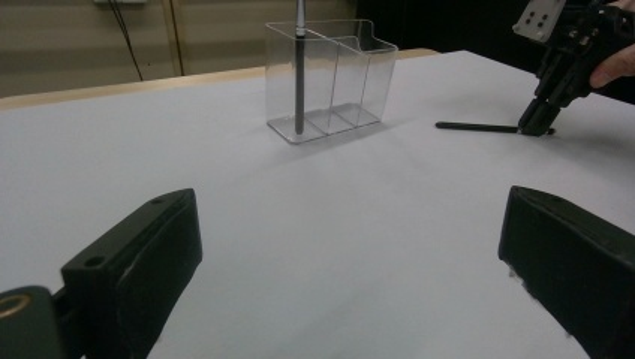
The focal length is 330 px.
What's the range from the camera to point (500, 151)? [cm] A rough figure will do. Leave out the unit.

35

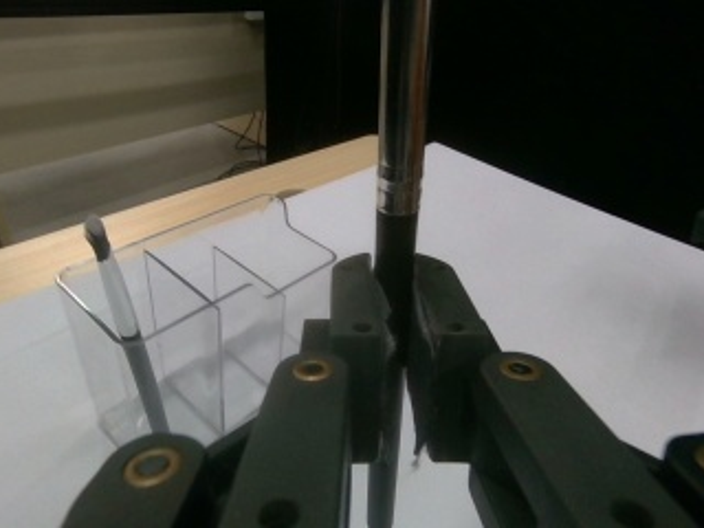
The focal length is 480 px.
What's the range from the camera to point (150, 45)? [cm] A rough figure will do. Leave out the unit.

142

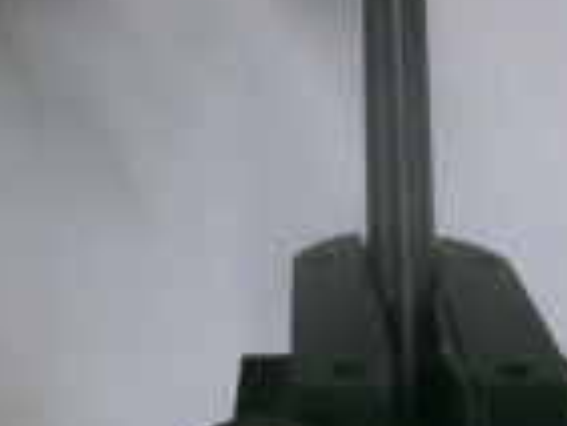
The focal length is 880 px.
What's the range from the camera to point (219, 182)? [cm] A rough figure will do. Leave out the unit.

24

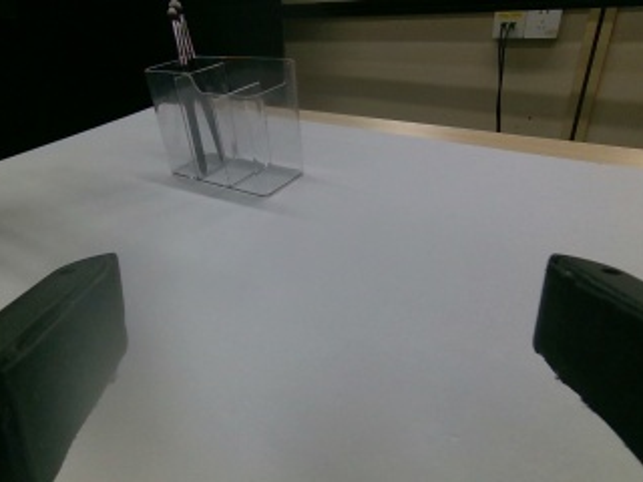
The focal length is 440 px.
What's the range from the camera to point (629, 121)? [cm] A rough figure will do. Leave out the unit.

128

